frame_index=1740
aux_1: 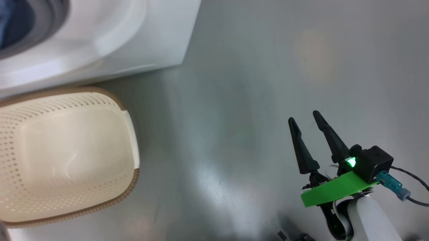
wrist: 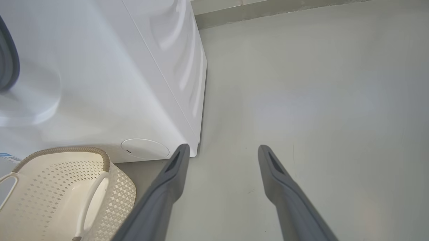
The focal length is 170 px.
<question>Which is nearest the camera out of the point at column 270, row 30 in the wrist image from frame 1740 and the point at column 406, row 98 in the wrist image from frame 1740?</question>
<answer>the point at column 406, row 98 in the wrist image from frame 1740</answer>
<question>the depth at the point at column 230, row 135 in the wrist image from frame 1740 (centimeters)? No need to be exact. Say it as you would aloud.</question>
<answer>forty-eight centimetres</answer>
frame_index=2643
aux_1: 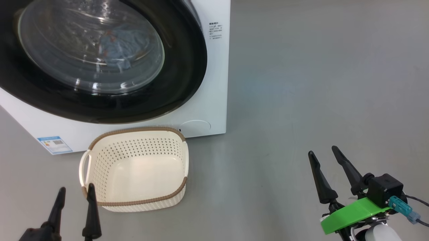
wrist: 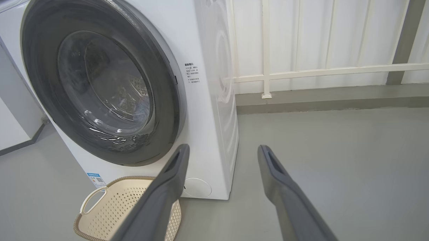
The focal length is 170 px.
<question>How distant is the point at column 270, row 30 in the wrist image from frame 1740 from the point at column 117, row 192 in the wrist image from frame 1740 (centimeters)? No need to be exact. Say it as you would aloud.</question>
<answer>eighty-six centimetres</answer>
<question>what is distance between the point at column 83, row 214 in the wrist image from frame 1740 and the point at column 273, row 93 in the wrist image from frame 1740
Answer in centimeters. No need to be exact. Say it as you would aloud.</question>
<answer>fifty-four centimetres</answer>
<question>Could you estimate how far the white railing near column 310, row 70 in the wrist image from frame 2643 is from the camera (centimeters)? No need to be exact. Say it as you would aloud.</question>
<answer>one hundred thirteen centimetres</answer>
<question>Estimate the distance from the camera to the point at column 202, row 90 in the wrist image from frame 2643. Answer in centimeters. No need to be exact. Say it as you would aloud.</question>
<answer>forty-three centimetres</answer>
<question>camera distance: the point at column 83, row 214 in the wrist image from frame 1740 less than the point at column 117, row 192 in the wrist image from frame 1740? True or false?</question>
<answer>true</answer>
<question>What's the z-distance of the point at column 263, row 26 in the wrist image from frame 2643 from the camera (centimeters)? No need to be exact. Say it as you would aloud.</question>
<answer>one hundred four centimetres</answer>
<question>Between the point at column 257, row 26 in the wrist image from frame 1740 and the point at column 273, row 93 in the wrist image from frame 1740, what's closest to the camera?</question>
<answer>the point at column 273, row 93 in the wrist image from frame 1740</answer>
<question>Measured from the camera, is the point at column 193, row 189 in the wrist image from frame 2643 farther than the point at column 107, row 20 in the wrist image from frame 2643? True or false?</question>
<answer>true</answer>
